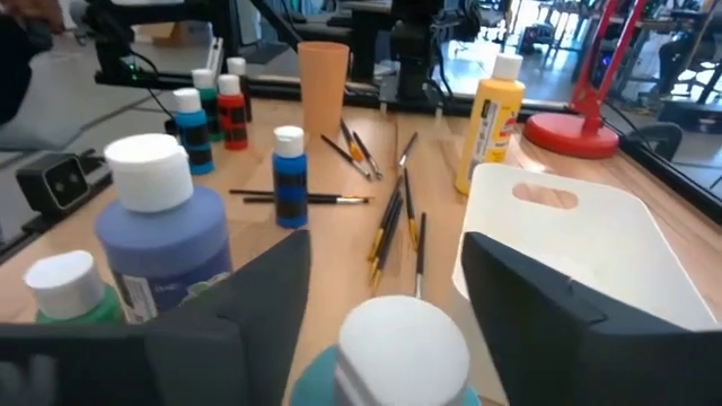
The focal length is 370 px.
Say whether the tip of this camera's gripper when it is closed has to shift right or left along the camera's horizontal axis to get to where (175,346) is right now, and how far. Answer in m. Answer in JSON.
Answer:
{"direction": "left", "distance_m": 0.031}

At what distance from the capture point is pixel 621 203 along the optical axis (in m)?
0.304

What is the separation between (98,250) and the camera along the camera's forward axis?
1.068 feet

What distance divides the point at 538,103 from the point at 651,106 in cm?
381.7

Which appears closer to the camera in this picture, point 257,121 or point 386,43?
point 257,121

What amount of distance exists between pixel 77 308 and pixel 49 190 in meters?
0.244

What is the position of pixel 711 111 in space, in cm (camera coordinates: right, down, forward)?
(310.2, -82.9, 317.6)

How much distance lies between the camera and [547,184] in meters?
0.330

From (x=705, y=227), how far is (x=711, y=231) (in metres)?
0.010

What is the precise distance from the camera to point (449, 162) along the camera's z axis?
1.735ft

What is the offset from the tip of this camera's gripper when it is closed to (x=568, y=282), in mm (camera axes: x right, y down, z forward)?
(32, -3, -36)

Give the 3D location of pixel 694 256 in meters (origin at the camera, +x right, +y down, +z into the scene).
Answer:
(0.351, 0.053, 0.377)

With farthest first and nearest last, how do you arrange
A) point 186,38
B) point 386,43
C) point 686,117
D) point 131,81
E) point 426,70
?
point 186,38
point 686,117
point 386,43
point 131,81
point 426,70

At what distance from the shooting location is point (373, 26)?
3.681 ft

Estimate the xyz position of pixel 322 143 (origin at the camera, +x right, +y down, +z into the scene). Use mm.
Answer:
(-55, -94, 558)

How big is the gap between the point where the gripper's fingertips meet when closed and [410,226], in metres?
0.284

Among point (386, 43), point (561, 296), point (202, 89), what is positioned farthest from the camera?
point (386, 43)

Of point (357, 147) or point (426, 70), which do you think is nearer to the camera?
point (357, 147)

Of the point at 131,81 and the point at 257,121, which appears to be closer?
the point at 257,121

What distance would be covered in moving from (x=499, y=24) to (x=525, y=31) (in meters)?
3.940

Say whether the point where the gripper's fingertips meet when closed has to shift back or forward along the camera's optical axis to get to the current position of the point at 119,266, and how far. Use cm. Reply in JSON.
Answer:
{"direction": "forward", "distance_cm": 3.8}

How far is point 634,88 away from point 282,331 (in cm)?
490.1

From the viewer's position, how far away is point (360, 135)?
1.950 feet

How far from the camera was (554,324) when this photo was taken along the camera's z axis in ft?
0.213

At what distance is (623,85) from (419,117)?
14.362ft

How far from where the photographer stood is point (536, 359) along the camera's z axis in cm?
7.1

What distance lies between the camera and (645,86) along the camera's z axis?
12.146 feet
